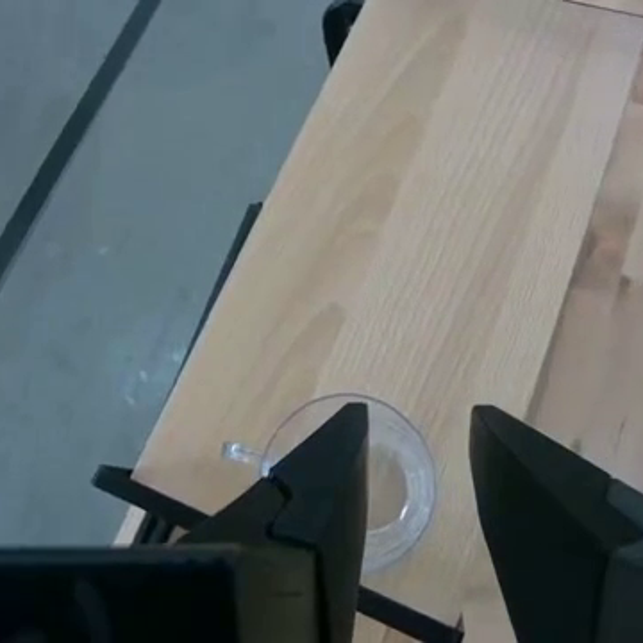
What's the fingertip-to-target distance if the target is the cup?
About 208 millimeters.
